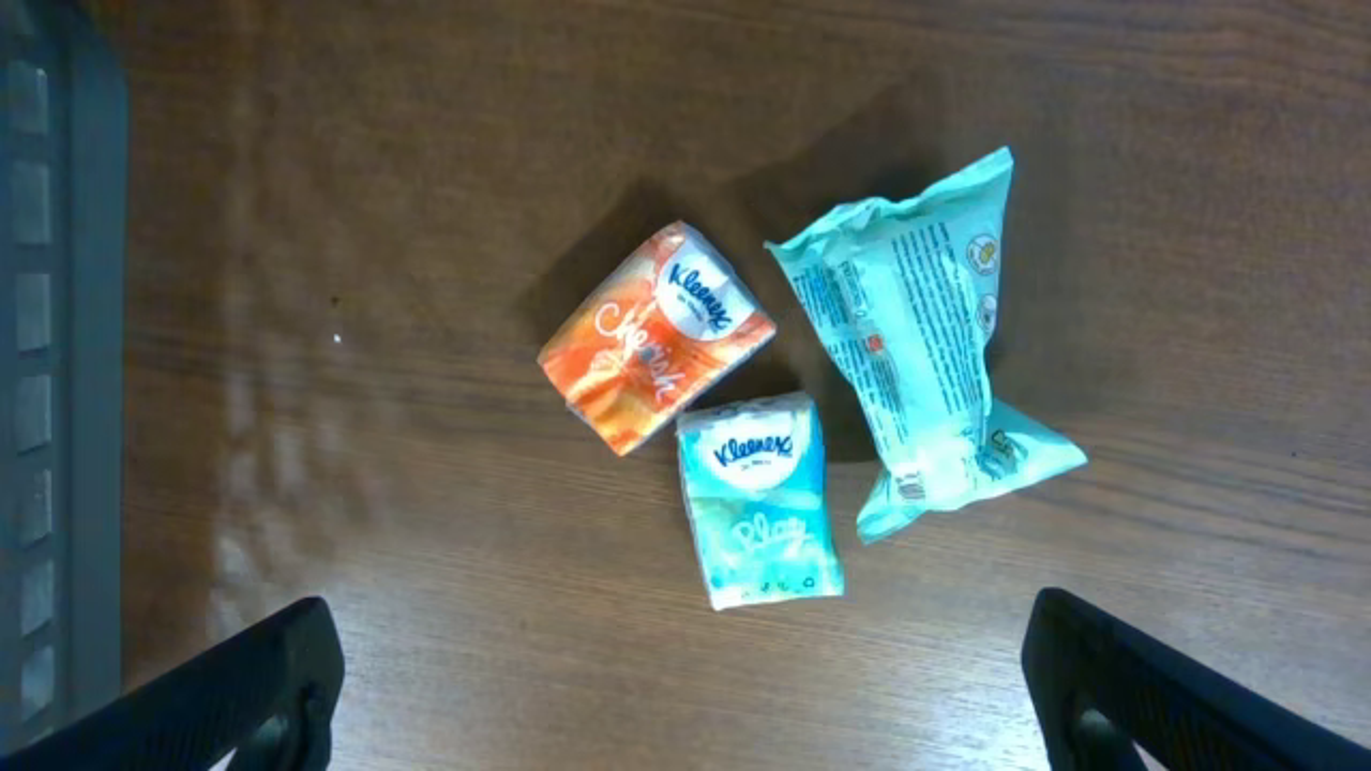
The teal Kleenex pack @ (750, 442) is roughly 5 centimetres across.
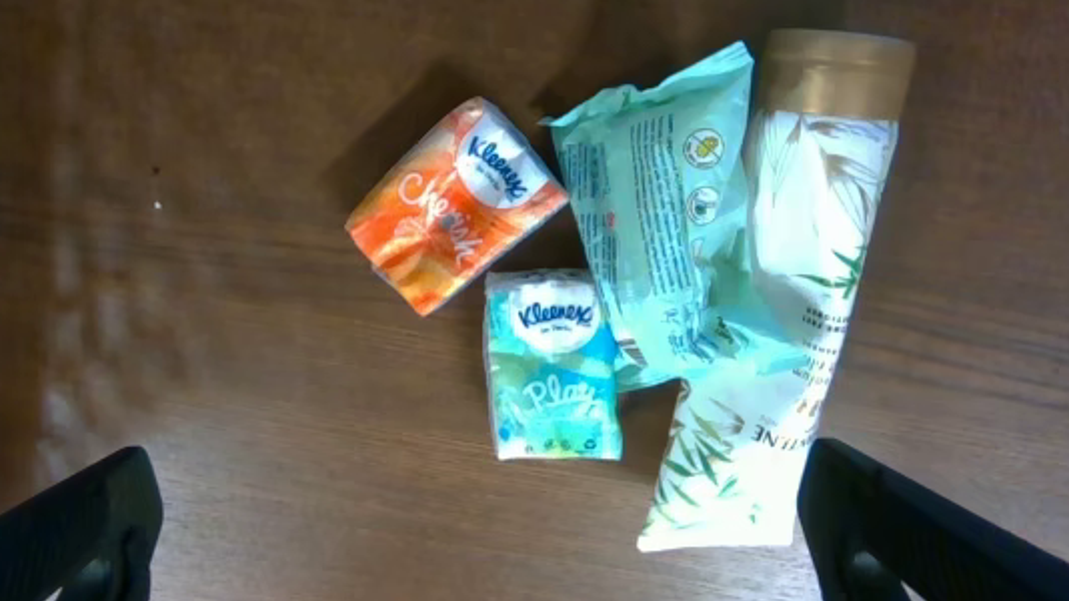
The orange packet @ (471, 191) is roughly 5 centimetres across.
